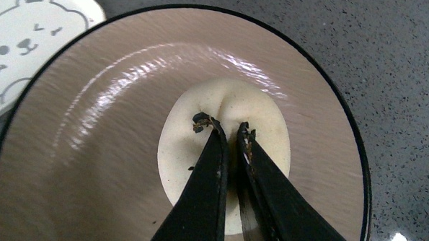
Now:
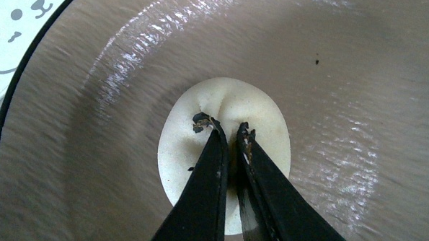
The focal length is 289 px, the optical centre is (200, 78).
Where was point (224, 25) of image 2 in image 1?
[175, 75]
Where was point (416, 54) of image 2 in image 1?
[293, 104]
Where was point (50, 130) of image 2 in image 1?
[40, 145]
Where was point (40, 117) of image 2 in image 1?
[33, 135]
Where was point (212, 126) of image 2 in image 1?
moved
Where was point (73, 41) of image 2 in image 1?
[63, 79]
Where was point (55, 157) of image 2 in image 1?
[42, 165]
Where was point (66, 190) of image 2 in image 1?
[50, 189]
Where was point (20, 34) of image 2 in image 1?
[5, 67]
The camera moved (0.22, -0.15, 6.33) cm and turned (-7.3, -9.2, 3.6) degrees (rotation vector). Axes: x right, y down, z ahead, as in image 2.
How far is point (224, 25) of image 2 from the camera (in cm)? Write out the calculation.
Match in image 1: (175, 75)
Lens distortion: small
Corrected for the turn = (175, 75) rotated by (7.3, 9.2, -3.6) degrees = (220, 38)
Parallax in y = 38 - 25 = 13 px
Pixels from centre = 38 - 78 = -40 px
Depth = (focal length * move down - pixels from centre * move ahead) / parallax = (289 * (-0.15) - (-40) * 6.33) / 13 = (-43.35 - (-253.2)) / 13 = 209.85 / 13 = 16.1 cm
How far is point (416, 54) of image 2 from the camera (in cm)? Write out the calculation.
Match in image 1: (293, 104)
Lens distortion: small
Corrected for the turn = (293, 104) rotated by (7.3, 9.2, -3.6) degrees = (348, 60)
Parallax in x = 348 - 416 = -68 px
Pixels from centre = 348 - 200 = 148 px
Depth = (focal length * move right - pixels from centre * move ahead) / parallax = (289 * 0.22 - 148 * 6.33) / (-68) = (63.58 - 936.84) / (-68) = -873.26 / (-68) = 12.8 cm
